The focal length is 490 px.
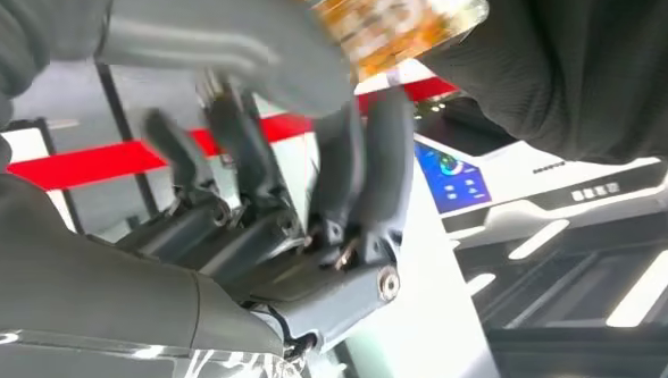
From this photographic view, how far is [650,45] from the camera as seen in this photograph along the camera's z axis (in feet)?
1.442

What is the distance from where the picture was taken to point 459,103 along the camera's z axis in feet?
3.288

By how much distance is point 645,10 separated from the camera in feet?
1.413

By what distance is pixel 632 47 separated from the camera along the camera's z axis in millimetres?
447
